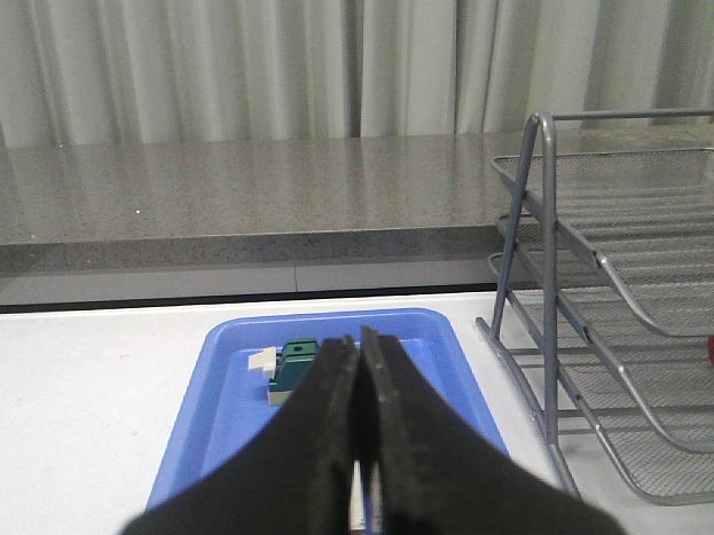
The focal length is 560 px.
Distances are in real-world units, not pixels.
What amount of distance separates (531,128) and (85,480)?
462 millimetres

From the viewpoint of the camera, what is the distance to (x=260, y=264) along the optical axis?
0.723m

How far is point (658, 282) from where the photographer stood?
0.428 metres

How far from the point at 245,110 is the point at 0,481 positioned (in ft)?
2.948

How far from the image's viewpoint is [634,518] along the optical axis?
420mm

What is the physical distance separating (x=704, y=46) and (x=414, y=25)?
1.963ft

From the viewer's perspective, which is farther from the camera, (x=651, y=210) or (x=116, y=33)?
(x=116, y=33)

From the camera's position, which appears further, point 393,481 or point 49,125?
point 49,125

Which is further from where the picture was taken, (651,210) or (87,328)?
(87,328)

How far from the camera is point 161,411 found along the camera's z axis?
53.8 cm

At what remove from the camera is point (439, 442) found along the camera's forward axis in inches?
3.00

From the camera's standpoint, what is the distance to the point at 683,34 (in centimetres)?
115.0

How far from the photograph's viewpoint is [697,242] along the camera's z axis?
50.0cm

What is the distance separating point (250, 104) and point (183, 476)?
0.911 meters

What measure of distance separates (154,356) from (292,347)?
0.180 metres

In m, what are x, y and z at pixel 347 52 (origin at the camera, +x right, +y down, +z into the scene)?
(-0.019, -0.440, 1.133)

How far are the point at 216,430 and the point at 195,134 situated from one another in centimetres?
85.4

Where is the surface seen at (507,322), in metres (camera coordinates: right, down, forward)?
(0.175, 0.064, 0.660)

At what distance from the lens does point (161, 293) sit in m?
0.734

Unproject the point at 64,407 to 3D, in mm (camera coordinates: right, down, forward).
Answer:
(-279, 133, 549)

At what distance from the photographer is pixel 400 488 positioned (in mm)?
67

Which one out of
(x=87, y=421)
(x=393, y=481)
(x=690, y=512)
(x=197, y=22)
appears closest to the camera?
(x=393, y=481)

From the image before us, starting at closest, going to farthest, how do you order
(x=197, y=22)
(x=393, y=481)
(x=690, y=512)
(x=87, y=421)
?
(x=393, y=481)
(x=690, y=512)
(x=87, y=421)
(x=197, y=22)
